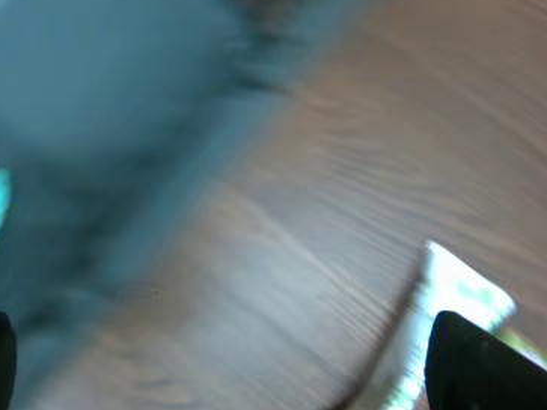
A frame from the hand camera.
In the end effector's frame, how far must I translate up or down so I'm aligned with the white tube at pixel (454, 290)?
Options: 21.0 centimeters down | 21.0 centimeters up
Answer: 21.0 centimeters down
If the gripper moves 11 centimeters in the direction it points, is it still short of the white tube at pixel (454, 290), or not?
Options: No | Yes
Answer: Yes
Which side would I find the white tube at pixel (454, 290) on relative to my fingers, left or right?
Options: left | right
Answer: right
